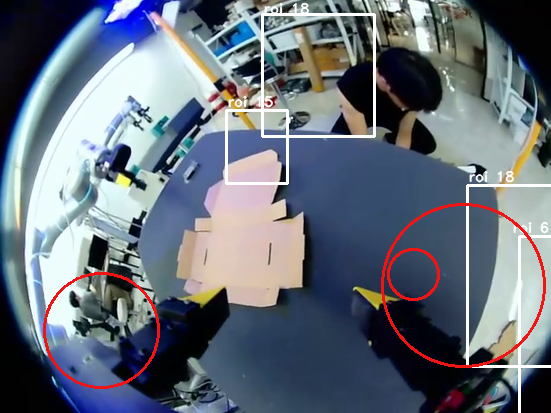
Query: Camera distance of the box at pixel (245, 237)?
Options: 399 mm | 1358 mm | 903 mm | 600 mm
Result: 399 mm
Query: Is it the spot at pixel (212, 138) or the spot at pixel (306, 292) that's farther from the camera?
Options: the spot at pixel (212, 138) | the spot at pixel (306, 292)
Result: the spot at pixel (212, 138)
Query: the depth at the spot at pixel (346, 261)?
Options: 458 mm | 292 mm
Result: 292 mm
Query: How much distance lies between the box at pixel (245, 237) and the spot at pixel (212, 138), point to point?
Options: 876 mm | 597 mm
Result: 597 mm
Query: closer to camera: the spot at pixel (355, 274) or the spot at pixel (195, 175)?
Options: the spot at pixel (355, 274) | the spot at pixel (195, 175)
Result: the spot at pixel (355, 274)
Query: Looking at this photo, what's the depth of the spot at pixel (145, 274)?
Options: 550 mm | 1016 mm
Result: 550 mm
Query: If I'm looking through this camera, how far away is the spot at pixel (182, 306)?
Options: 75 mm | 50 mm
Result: 75 mm
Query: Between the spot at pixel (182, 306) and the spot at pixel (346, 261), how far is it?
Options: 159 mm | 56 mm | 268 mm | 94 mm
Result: 268 mm
